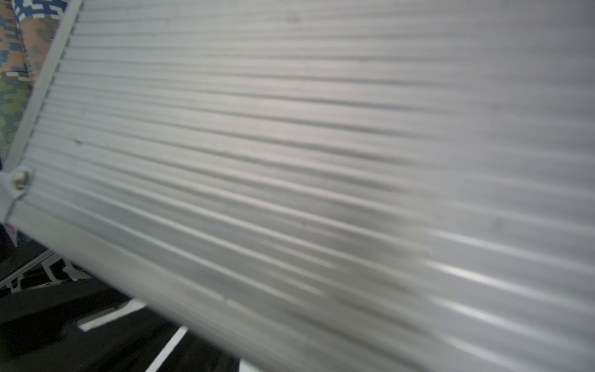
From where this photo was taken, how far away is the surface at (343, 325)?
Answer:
7.1cm.
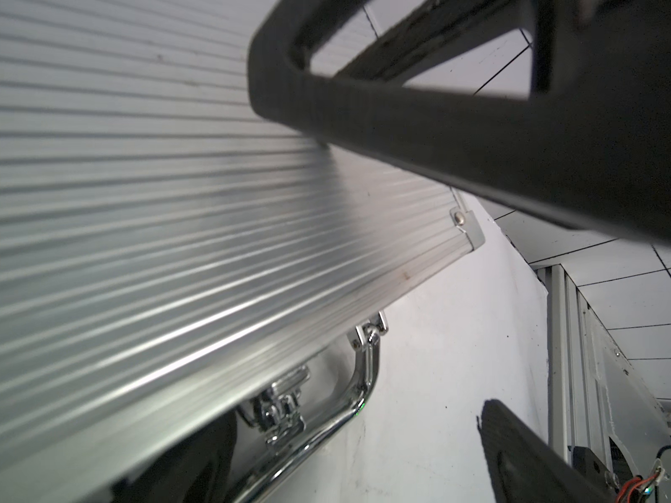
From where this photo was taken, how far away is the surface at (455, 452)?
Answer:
16.1cm.
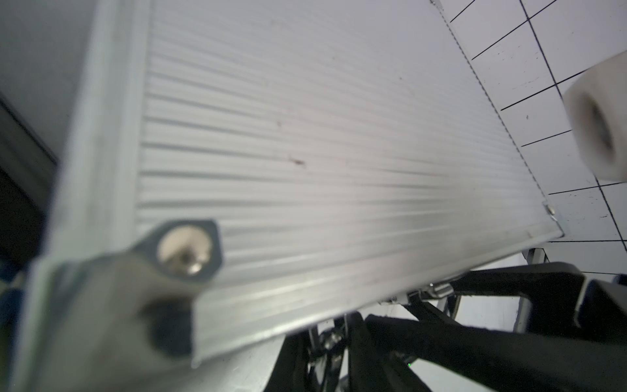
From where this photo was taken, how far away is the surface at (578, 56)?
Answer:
26.1cm.
